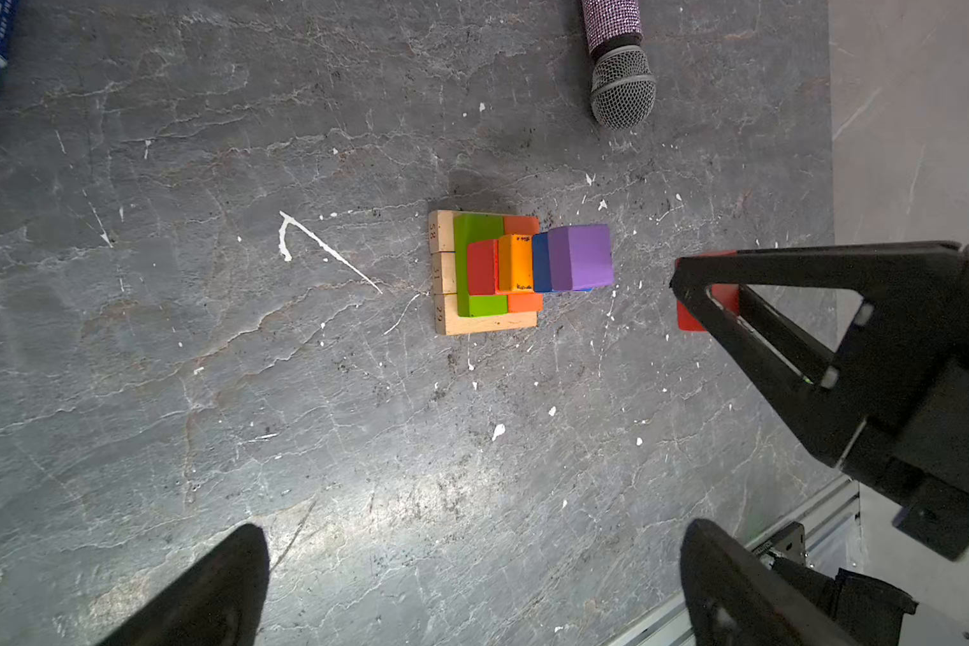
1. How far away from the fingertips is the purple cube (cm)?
Approximately 15.1 cm
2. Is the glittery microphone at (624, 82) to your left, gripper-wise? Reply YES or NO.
NO
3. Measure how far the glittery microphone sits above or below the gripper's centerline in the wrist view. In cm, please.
8.3 cm up
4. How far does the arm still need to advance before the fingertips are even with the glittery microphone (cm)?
Approximately 29.5 cm
